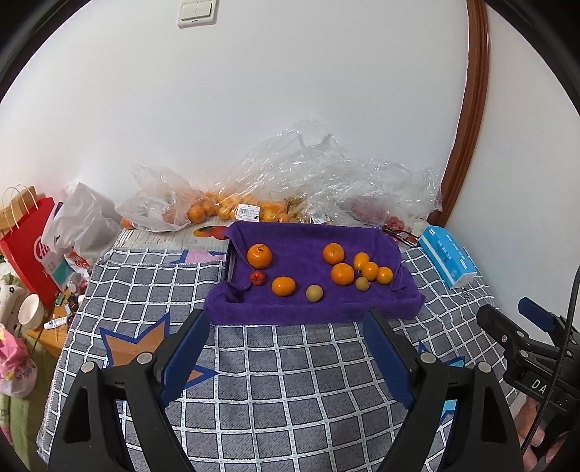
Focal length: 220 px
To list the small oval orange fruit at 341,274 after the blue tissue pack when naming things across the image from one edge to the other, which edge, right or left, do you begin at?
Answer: right
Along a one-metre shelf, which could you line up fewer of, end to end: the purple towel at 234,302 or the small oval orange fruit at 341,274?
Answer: the purple towel
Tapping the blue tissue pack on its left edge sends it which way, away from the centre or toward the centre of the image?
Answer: away from the centre
